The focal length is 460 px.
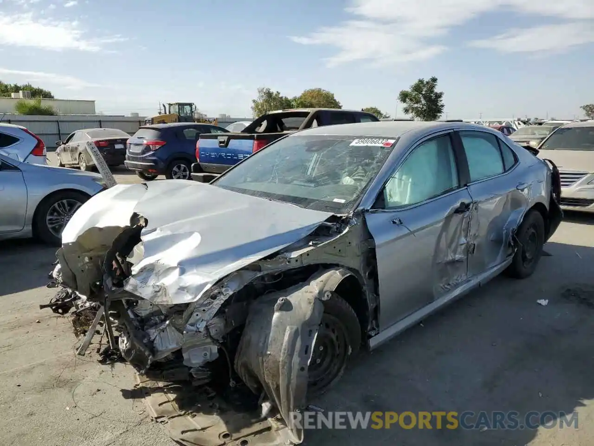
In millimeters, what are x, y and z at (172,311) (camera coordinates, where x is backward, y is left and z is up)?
(-2621, 704, -504)

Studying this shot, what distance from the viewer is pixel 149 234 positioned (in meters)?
2.91

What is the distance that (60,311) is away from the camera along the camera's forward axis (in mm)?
4102

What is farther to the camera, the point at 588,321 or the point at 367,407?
the point at 588,321

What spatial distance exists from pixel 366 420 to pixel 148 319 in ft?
4.84

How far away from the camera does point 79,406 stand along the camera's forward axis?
9.77 ft

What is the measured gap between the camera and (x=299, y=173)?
3863 millimetres

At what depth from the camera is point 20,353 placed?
143 inches

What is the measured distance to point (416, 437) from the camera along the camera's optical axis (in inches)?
107

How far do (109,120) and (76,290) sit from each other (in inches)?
1380

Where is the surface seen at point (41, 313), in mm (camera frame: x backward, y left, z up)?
(-4387, 2422, -862)

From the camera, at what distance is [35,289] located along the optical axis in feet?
16.5

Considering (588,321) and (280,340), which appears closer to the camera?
(280,340)

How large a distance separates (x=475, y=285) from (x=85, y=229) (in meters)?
3.29

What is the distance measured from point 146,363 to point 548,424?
2.45 metres

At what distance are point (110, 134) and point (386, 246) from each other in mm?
15760

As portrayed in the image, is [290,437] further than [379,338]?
No

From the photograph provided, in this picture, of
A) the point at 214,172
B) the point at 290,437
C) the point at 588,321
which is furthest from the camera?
the point at 214,172

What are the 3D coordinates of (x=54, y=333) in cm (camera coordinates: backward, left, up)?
(-397, 208, -95)

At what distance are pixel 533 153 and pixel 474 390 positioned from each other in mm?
3879

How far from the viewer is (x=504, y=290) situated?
4.91 m

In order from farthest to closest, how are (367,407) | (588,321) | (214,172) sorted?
(214,172) → (588,321) → (367,407)

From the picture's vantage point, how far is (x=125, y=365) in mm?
3453
